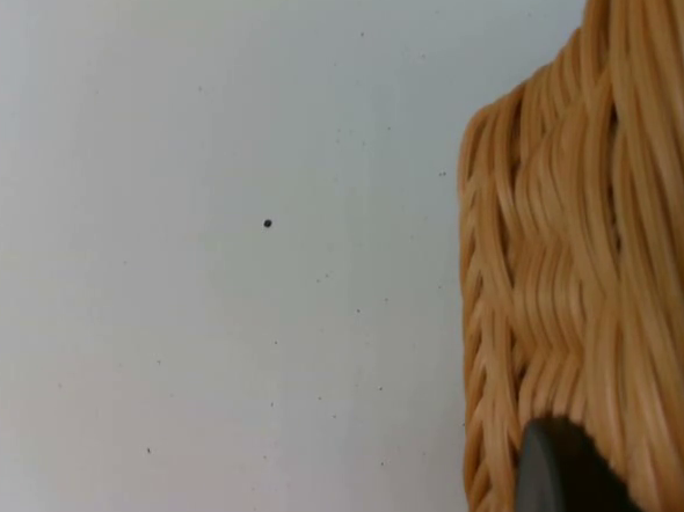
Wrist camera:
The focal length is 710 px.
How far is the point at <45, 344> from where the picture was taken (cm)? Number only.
18.4

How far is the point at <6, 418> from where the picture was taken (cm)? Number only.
17.9

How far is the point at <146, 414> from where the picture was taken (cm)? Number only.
19.2

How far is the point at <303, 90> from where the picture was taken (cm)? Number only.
21.2

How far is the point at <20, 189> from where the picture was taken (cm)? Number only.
18.3

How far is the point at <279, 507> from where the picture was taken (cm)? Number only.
20.3

